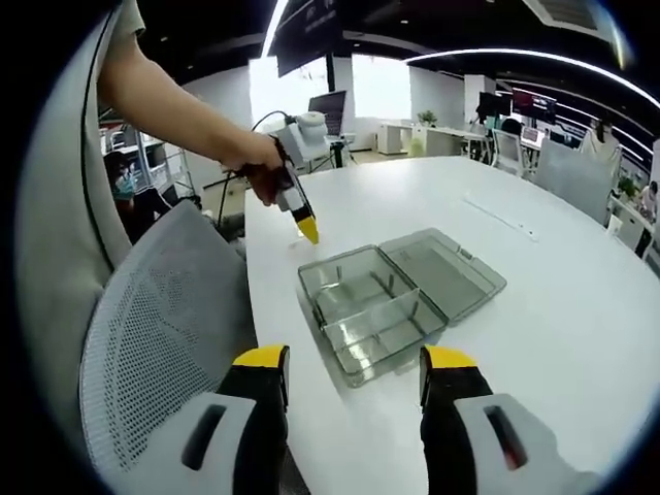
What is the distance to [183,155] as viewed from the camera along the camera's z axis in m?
2.26

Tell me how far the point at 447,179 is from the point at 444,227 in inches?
14.92

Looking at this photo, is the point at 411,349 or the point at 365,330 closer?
the point at 411,349

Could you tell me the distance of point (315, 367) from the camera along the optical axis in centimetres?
21.4

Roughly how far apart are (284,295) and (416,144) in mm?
4138

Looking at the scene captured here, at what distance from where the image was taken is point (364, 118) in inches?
163.65

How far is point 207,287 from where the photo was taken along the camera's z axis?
0.26 meters

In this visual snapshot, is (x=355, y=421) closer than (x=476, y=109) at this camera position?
Yes

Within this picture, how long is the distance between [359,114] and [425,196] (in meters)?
4.51

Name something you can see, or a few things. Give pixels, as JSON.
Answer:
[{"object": "mesh chair", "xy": [155, 320]}]

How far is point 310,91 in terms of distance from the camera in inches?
131.04

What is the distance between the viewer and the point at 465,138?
3244mm

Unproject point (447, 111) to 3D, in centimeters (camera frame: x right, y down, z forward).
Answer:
(264.5, -371.0, 447.1)

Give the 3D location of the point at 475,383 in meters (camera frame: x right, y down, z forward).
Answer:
(0.052, 0.053, 0.064)

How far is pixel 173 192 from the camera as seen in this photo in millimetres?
2103

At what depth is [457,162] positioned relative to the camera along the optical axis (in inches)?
38.66

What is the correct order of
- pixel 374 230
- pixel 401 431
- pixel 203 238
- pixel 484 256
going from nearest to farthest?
pixel 401 431, pixel 203 238, pixel 484 256, pixel 374 230

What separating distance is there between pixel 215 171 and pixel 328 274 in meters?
4.49
